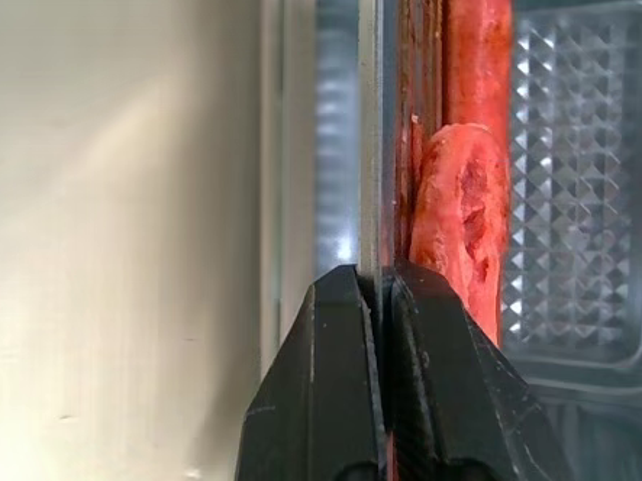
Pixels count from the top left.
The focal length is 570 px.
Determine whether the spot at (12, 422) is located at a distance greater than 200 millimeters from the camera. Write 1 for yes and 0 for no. 0
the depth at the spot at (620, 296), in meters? Somewhere near 0.28 meters.
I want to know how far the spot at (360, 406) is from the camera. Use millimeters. That's 62 millimeters.
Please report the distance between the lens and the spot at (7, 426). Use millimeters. About 148 millimeters.
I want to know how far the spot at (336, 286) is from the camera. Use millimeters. About 83 millimeters.
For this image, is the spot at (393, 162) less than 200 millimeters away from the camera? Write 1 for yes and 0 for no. 1
